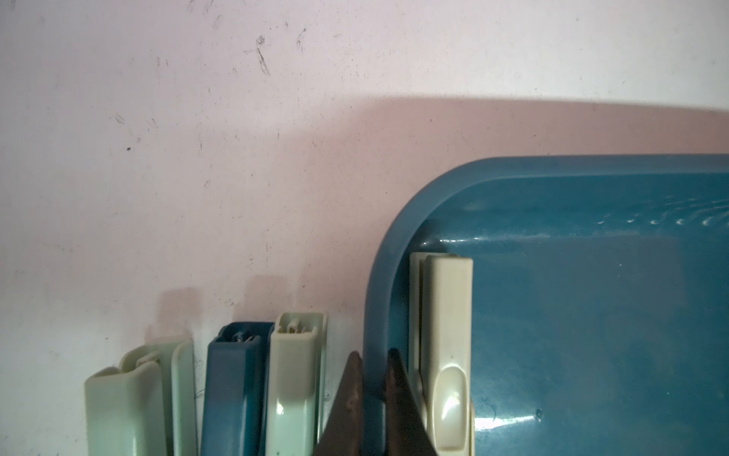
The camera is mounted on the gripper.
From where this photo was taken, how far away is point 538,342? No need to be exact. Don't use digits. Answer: One hundred fifty millimetres.
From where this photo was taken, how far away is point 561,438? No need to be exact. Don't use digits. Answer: One hundred fifty millimetres.
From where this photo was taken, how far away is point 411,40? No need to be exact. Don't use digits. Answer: One hundred sixty-three millimetres.
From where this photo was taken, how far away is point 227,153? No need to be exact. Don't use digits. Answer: One hundred forty-seven millimetres.
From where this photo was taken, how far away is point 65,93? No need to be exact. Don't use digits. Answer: One hundred forty millimetres.
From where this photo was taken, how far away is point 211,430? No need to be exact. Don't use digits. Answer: One hundred ten millimetres.
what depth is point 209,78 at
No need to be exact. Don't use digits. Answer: One hundred forty-nine millimetres.
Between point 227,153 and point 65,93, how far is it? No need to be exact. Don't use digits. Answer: Ninety-two millimetres.
